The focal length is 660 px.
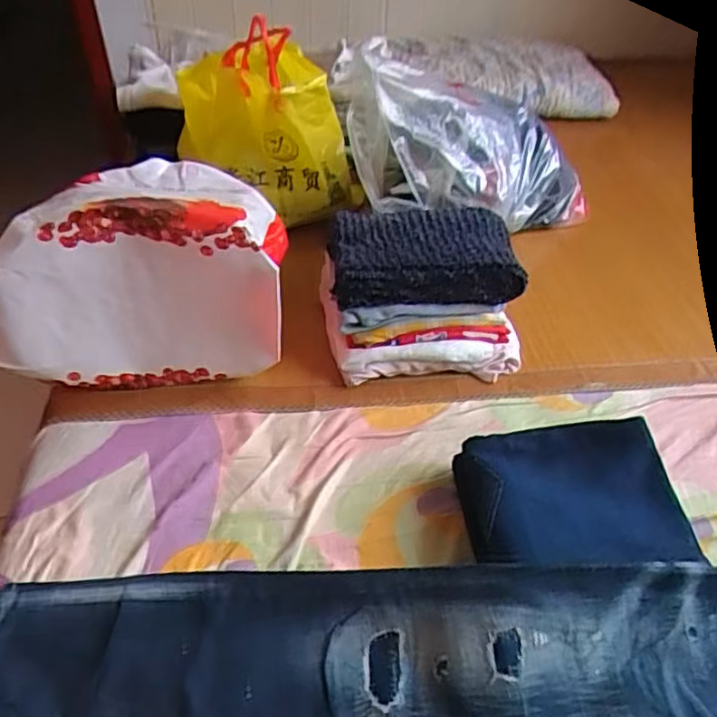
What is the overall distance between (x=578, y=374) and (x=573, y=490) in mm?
268

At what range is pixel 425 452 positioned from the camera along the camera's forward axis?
35.91 inches

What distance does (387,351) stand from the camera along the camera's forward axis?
999 mm

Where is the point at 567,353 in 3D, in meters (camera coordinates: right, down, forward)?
(0.355, -0.008, 1.118)

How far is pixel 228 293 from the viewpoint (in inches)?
35.27

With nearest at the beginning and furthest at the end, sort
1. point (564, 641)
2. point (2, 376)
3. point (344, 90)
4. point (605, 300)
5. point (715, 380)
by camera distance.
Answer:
1. point (564, 641)
2. point (715, 380)
3. point (605, 300)
4. point (344, 90)
5. point (2, 376)

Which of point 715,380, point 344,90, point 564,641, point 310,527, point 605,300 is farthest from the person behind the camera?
point 344,90

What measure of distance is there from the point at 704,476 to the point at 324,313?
0.620 metres

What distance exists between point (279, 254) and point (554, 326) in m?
0.497

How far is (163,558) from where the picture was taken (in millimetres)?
771

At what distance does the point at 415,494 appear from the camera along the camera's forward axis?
861 mm

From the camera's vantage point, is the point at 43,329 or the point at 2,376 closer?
the point at 43,329

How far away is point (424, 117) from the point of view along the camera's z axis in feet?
3.520

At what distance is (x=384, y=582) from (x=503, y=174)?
2.348ft

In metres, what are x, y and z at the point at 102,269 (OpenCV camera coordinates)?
(-0.339, -0.118, 0.871)

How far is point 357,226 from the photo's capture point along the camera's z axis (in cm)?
105.4

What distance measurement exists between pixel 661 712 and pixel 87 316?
82.2cm

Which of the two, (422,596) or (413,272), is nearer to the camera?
(422,596)

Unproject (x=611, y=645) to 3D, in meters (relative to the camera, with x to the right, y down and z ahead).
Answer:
(0.264, 0.299, 0.686)

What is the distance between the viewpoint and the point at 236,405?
3.150 ft

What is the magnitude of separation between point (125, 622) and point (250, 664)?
0.140 metres

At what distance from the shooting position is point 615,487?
789mm

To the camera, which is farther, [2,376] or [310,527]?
[2,376]
